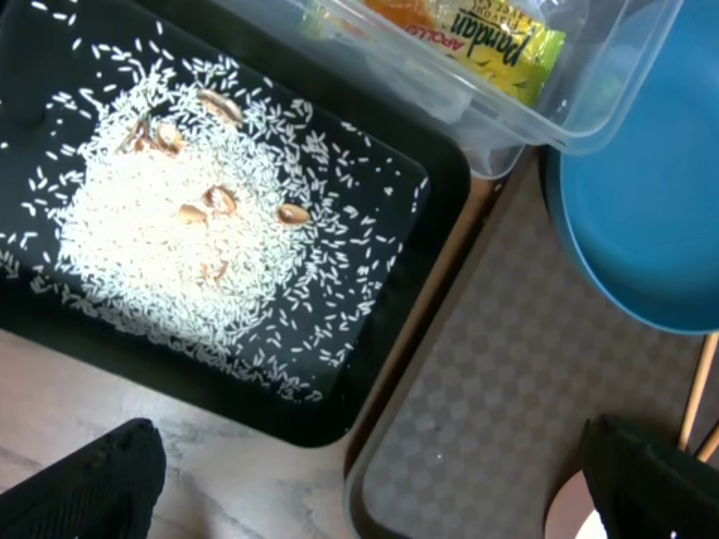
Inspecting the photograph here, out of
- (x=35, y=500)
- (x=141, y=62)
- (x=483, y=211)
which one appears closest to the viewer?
(x=35, y=500)

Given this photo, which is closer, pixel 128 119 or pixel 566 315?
pixel 128 119

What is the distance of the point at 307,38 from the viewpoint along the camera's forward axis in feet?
0.847

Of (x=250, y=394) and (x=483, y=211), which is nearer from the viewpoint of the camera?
(x=250, y=394)

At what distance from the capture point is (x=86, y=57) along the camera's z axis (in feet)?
0.868

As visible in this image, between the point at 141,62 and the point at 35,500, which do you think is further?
the point at 141,62

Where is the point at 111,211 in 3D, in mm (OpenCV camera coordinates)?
(-138, -32, 273)

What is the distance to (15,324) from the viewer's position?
25.9 centimetres

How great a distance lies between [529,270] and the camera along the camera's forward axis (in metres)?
0.322

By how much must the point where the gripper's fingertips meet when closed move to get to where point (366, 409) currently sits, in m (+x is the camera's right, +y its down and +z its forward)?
(0.003, 0.056, 0.218)

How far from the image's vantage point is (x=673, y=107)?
1.072 ft

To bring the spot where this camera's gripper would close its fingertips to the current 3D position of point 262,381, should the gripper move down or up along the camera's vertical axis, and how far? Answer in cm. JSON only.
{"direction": "down", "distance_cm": 3.4}

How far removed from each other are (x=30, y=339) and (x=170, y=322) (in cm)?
6.9

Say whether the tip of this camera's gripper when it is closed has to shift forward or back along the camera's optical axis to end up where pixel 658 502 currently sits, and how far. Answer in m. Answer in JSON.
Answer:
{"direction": "back", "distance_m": 0.028}

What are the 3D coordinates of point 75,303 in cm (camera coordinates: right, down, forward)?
(-15.9, 1.9, 27.4)

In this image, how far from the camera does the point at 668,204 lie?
1.094ft

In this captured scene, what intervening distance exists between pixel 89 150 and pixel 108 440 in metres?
0.234

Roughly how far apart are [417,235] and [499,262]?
0.060m

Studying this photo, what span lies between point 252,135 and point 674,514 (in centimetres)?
26.6

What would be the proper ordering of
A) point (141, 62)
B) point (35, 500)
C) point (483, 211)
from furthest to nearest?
point (483, 211), point (141, 62), point (35, 500)

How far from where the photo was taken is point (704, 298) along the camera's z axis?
0.317m

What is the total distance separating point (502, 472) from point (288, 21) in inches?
12.35

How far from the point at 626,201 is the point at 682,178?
46 mm

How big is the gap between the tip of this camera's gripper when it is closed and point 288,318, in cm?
20.6

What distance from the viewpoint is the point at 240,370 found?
29.4 cm

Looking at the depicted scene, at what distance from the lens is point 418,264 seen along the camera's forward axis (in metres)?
0.299

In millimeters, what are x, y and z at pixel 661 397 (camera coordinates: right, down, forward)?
(222, 94, 351)
